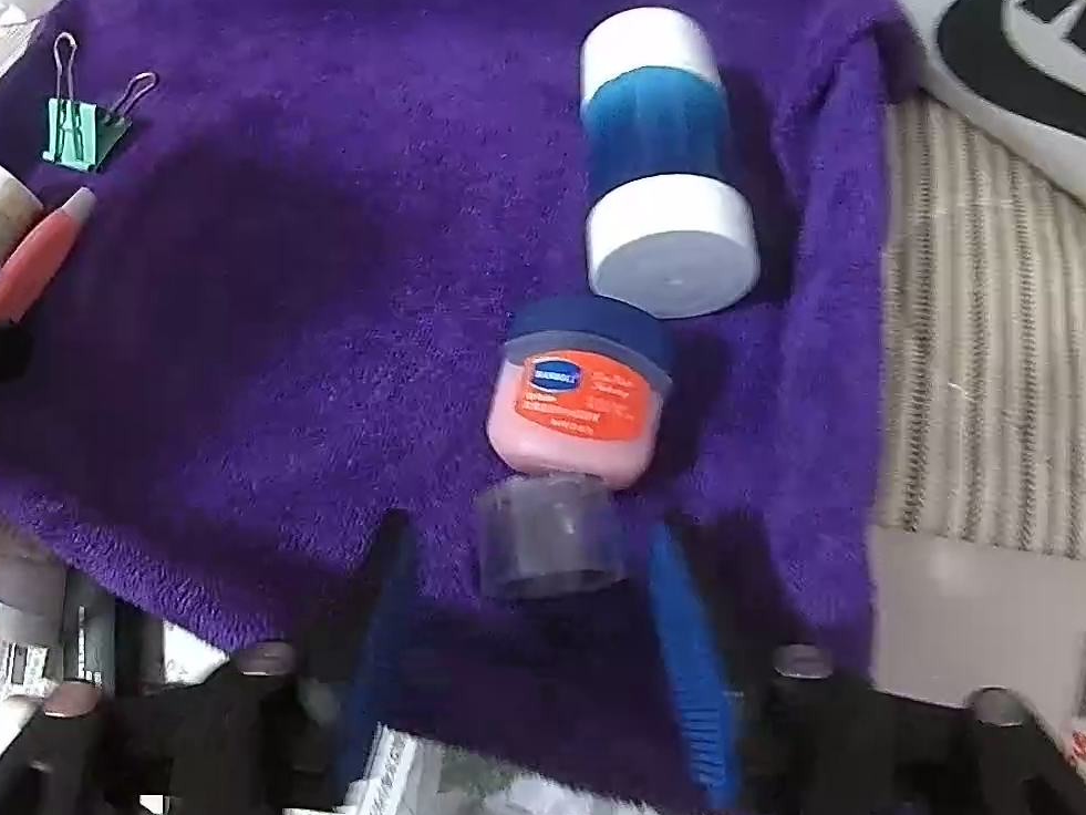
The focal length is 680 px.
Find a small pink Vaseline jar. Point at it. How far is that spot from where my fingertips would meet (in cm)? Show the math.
Where the fingertips would meet: at (543, 544), depth ≈ 12.9 cm
Small pink Vaseline jar: at (580, 390), depth ≈ 13.0 cm
Forward = object depth - fingertip depth = 13.0 - 12.9 = 0.1 cm
Right of the fingertips ≈ 0.7 cm
Down from the fingertips ≈ -3.0 cm
Distance = sqrt(forward^2 + right^2 + down^2) = sqrt(0.1^2 + 0.7^2 + (-3.0)^2) = 3.1 cm
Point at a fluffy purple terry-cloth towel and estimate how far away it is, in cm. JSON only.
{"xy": [347, 175], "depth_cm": 19.0}
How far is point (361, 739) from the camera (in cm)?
7.4
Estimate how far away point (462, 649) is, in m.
0.127
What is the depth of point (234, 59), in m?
0.227
